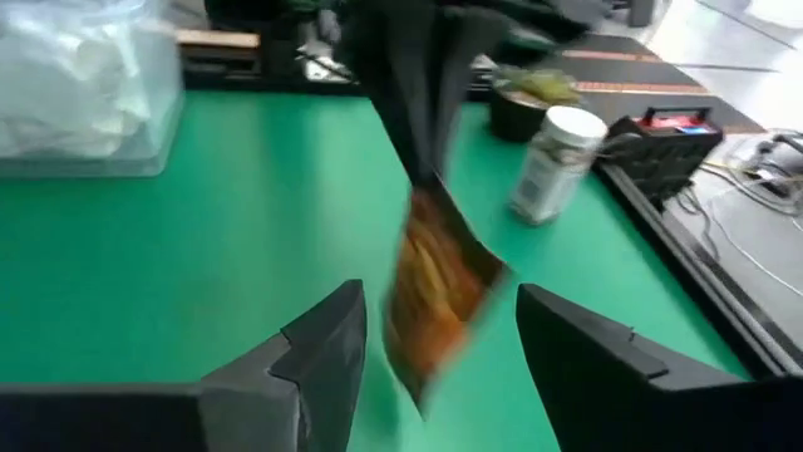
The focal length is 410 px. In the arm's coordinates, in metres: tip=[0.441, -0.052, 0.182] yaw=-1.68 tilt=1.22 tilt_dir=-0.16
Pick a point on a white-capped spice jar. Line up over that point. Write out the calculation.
White-capped spice jar: at (565, 145)
Spot straight below the gripper: below the image
Error right in the image: about 0.139 m
Error up in the image: about 0.242 m
Image right, in the arm's axes = (cos(yaw), sin(yaw)) = (cos(-1.68), sin(-1.68)) = (-0.109, -0.994)
Image up, in the arm's axes = (-sin(yaw), cos(yaw)) = (0.994, -0.109)
Move = error right * image right + error up * image up = 0.139 * (-0.109, -0.994) + 0.242 * (0.994, -0.109) = (0.225, -0.165) m
New position = tip + move = (0.441, -0.052) + (0.225, -0.165) = (0.666, -0.217) m
Distance to move = sqrt(0.225^2 + (-0.165)^2) = 0.279 m
Lined up before moving (within 0.02 m)? 0.279 >= 0.02, so no
